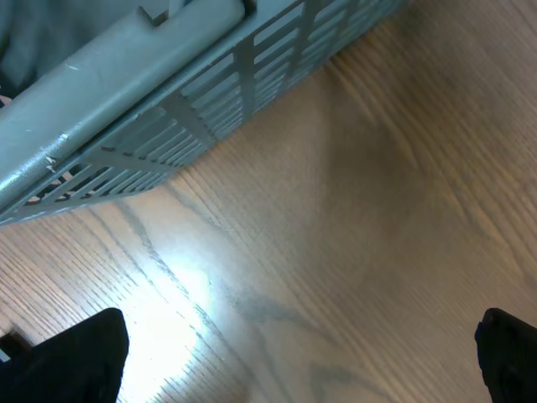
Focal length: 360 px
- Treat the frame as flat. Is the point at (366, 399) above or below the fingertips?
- below
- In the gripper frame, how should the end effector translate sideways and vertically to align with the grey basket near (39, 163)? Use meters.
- left: 0.076 meters, up: 0.035 meters
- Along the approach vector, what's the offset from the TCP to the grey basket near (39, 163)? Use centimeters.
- 3.0 centimeters
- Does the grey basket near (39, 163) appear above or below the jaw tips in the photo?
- above
